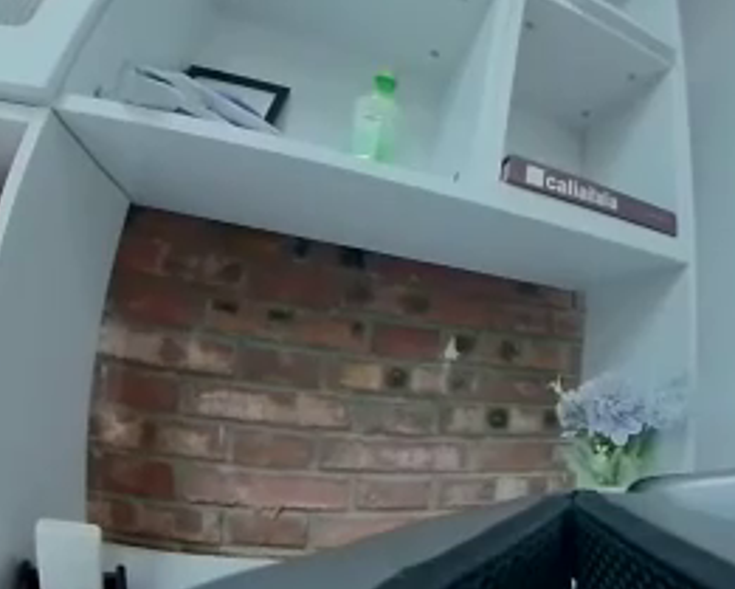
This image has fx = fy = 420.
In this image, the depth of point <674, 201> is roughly 44.4 centimetres.
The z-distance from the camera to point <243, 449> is 63.1 centimetres.
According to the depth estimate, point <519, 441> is 66.8 centimetres from the camera.
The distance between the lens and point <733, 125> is 66.0 centimetres.
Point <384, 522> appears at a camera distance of 63.0 centimetres.
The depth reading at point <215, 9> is 62.7 centimetres.
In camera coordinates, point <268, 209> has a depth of 53.4 centimetres.
